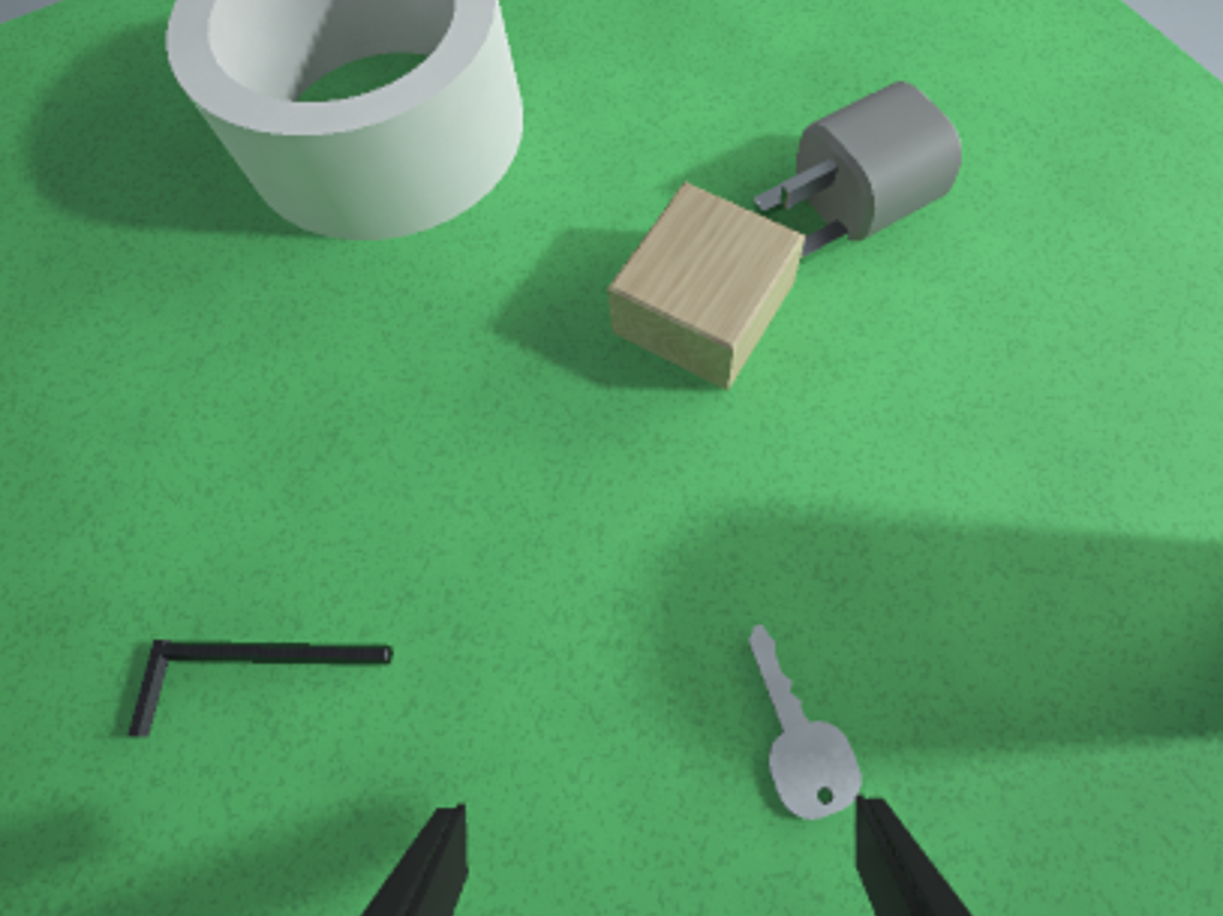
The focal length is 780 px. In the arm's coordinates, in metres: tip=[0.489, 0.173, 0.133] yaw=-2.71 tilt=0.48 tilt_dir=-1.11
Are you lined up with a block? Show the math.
Block: at (704, 283)
Where the gripper would land: (665, 814)
Error right in the image ≈ 0.015 m
Error up in the image ≈ 0.141 m
Image right, in the arm's axes = (cos(yaw), sin(yaw)) = (cos(-2.71), sin(-2.71)) = (-0.908, -0.418)
Image up, in the arm's axes = (-sin(yaw), cos(yaw)) = (0.418, -0.908)
Move = error right × image right + error up × image up = 0.015 × (-0.908, -0.418) + 0.141 × (0.418, -0.908) = (0.045, -0.134) m
Goal = tip + move = (0.489, 0.173) + (0.045, -0.134) = (0.534, 0.039) m
Length of the move = √(0.045² + (-0.134)²) = 0.141 m
Lined up (within 0.02 m)? 0.141 ≥ 0.02, so no
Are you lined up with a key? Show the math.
Key: at (803, 746)
Where the gripper would land: (665, 814)
Error right in the image ≈ 0.036 m
Error up in the image ≈ 0.015 m
Image right, in the arm's axes = (cos(yaw), sin(yaw)) = (cos(-2.71), sin(-2.71)) = (-0.908, -0.418)
Image up, in the arm's axes = (-sin(yaw), cos(yaw)) = (0.418, -0.908)
Move = error right × image right + error up × image up = 0.036 × (-0.908, -0.418) + 0.015 × (0.418, -0.908) = (-0.026, -0.029) m
Goal = tip + move = (0.489, 0.173) + (-0.026, -0.029) = (0.463, 0.144) m
Length of the move = √((-0.026)² + (-0.029)²) = 0.039 m
Lined up (within 0.02 m)? 0.039 ≥ 0.02, so no
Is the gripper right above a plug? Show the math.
Plug: at (869, 166)
Where the gripper would land: (665, 814)
Error right in the image ≈ 0.066 m
Error up in the image ≈ 0.177 m
Image right, in the arm's axes = (cos(yaw), sin(yaw)) = (cos(-2.71), sin(-2.71)) = (-0.908, -0.418)
Image up, in the arm's axes = (-sin(yaw), cos(yaw)) = (0.418, -0.908)
Move = error right × image right + error up × image up = 0.066 × (-0.908, -0.418) + 0.177 × (0.418, -0.908) = (0.014, -0.188) m
Goal = tip + move = (0.489, 0.173) + (0.014, -0.188) = (0.503, -0.015) m
Length of the move = √(0.014² + (-0.188)²) = 0.189 m
Lined up (within 0.02 m)? 0.189 ≥ 0.02, so no
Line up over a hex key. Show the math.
Hex key: at (241, 656)
Where the gripper would land: (665, 814)
Error right in the image ≈ -0.112 m
Error up in the image ≈ 0.042 m
Image right, in the arm's axes = (cos(yaw), sin(yaw)) = (cos(-2.71), sin(-2.71)) = (-0.908, -0.418)
Image up, in the arm's axes = (-sin(yaw), cos(yaw)) = (0.418, -0.908)
Move = error right × image right + error up × image up = -0.112 × (-0.908, -0.418) + 0.042 × (0.418, -0.908) = (0.119, 0.009) m
Goal = tip + move = (0.489, 0.173) + (0.119, 0.009) = (0.608, 0.182) m
Length of the move = √(0.119² + 0.009²) = 0.119 m
Lined up before moving (within 0.02 m)? 0.119 ≥ 0.02, so no
